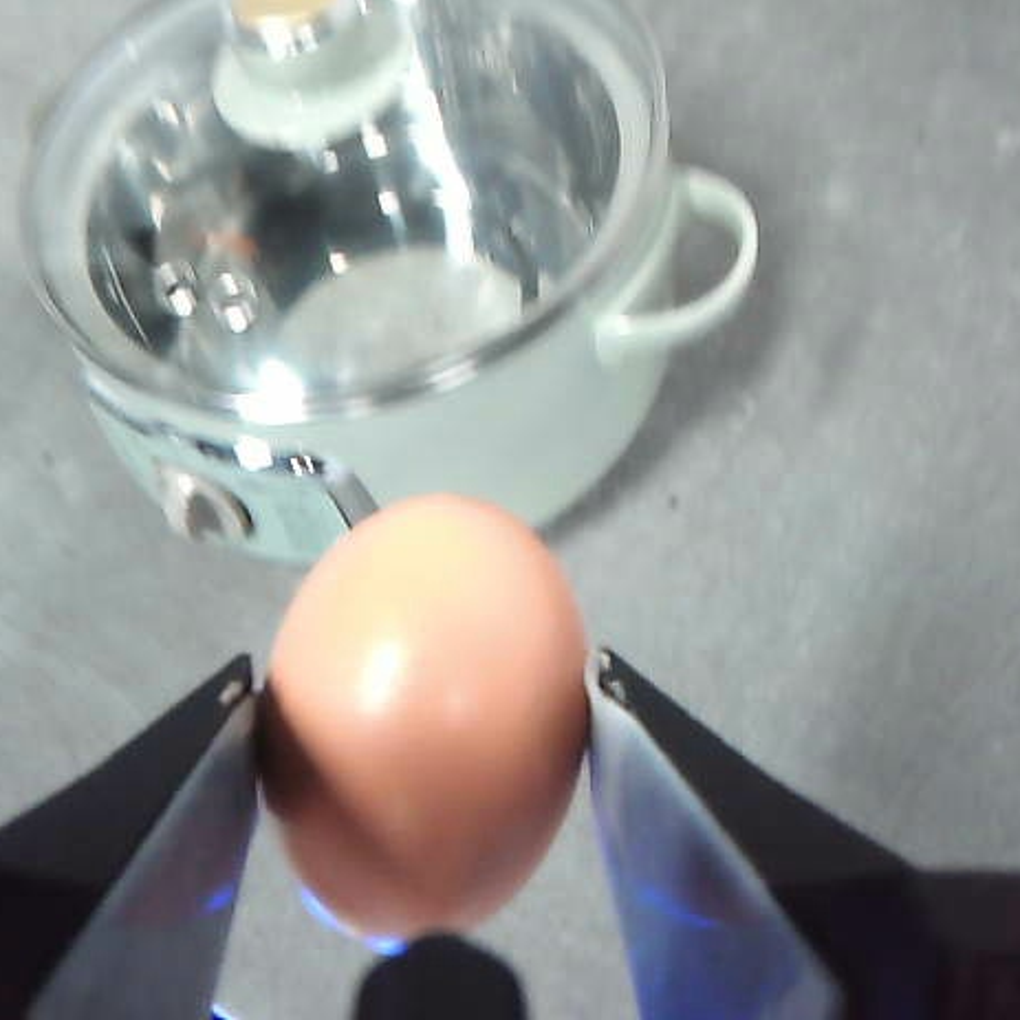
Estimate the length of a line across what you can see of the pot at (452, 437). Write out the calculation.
Real size: about 26.0 cm
Edge pixels: (29, 263), (756, 263)
Size in pixels = 756 - 29 = 727 px
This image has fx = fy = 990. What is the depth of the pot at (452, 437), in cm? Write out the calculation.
Depth = focal length * real size / size in pixels = 990 * 26.0 / 727 = 35.4 cm
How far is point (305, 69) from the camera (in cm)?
31.9
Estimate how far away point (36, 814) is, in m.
0.088
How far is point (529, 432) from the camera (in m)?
0.344
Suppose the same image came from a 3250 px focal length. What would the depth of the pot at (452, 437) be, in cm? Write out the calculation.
Depth = focal length * real size / size in pixels = 3250 * 26.0 / 727 = 116.2 cm
